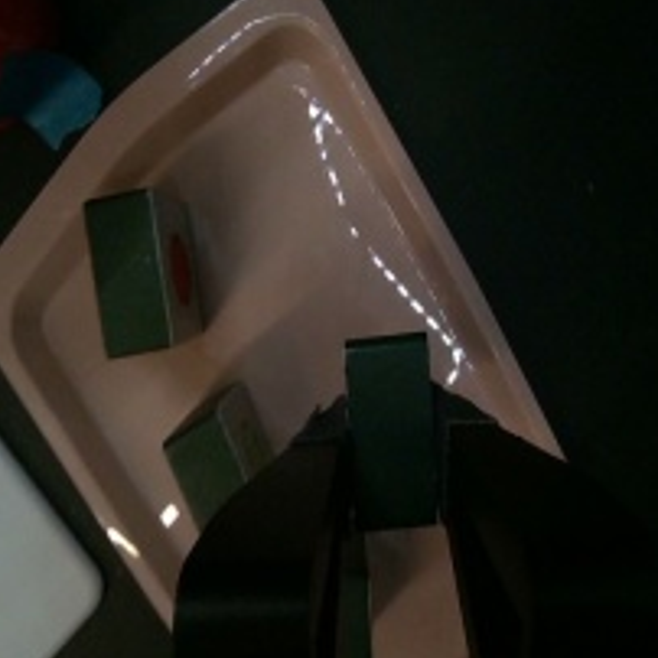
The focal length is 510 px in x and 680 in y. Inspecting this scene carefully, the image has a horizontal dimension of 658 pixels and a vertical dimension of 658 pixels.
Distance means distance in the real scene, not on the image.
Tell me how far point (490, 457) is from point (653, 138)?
5.71 inches

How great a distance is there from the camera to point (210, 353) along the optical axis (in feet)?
0.622

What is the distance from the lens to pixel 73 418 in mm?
188

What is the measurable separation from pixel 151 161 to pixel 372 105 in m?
0.078

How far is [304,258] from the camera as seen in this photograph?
0.616 feet

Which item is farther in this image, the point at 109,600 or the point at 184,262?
the point at 109,600

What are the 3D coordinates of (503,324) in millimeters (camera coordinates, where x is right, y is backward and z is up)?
(66, -189, 1)

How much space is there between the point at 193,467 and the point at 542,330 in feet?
0.428

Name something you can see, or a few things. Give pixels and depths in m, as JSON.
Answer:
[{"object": "pink tray", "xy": [304, 236], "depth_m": 0.187}]

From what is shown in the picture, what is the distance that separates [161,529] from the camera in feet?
0.632

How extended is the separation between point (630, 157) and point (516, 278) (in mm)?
55

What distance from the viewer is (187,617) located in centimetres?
7.0

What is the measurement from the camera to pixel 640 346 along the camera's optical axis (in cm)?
18.9

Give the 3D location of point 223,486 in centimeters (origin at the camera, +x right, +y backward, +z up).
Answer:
(-3.2, -15.4, -3.6)

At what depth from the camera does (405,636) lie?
19.6 centimetres

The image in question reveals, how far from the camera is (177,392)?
0.625 feet
